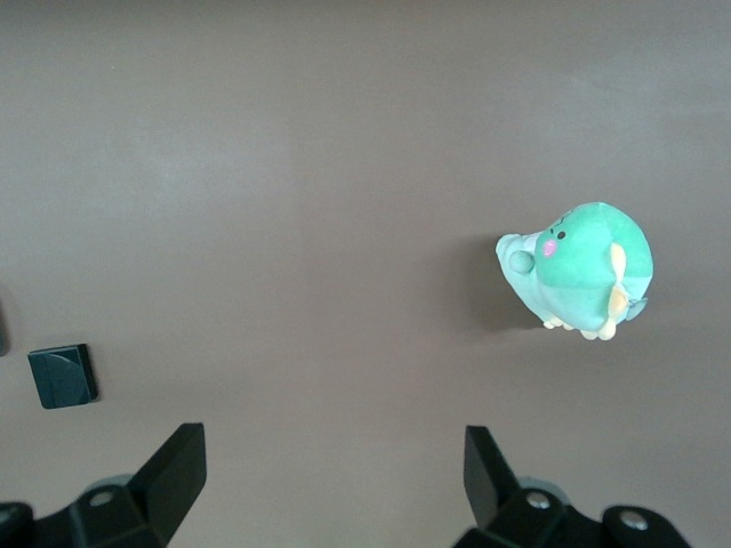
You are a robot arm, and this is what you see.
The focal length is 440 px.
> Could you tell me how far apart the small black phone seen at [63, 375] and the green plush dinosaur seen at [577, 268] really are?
I get 66.1 centimeters.
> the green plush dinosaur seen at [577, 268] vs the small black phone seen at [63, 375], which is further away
Farther: the small black phone
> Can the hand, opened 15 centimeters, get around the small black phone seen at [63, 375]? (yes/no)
yes
